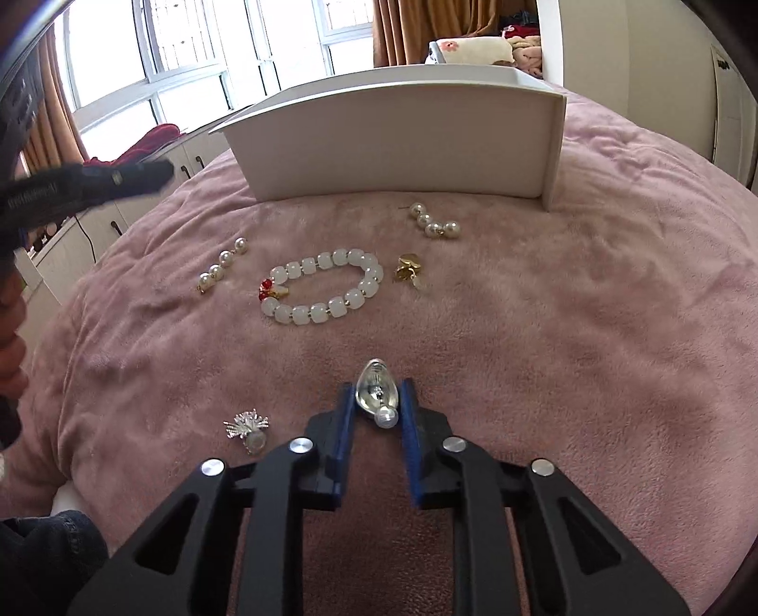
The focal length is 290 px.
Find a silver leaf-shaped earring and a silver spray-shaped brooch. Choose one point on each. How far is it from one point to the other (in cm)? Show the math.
Silver leaf-shaped earring: pixel (374, 386), depth ≈ 11.6 cm
Silver spray-shaped brooch: pixel (247, 427), depth ≈ 11.0 cm
Difference in the image plane ≈ 5.8 cm
Depth difference = 11.6 − 11.0 = 0.6 cm
Total distance = √(difference in the image plane² + depth difference²) = √(5.8² + 0.6²) = 5.8 cm
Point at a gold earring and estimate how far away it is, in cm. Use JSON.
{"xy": [410, 270], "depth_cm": 16.0}
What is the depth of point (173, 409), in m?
0.124
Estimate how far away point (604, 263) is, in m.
0.133
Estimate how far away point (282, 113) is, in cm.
18.3
